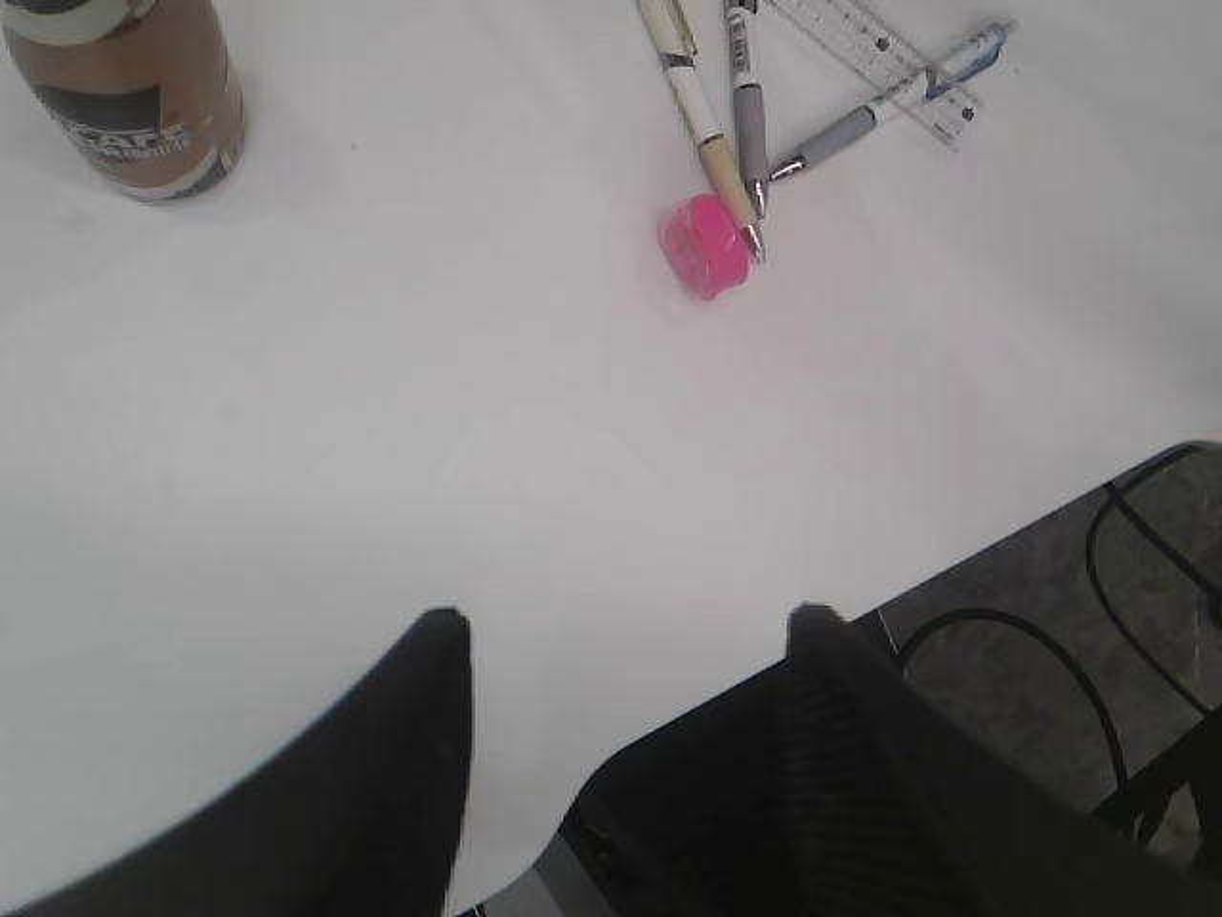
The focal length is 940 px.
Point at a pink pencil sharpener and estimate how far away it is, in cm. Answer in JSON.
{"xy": [705, 245], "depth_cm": 36.0}
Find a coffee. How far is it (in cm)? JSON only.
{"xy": [123, 88], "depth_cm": 26.1}
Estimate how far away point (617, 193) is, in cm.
38.7
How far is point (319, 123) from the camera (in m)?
0.360
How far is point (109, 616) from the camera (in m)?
0.328
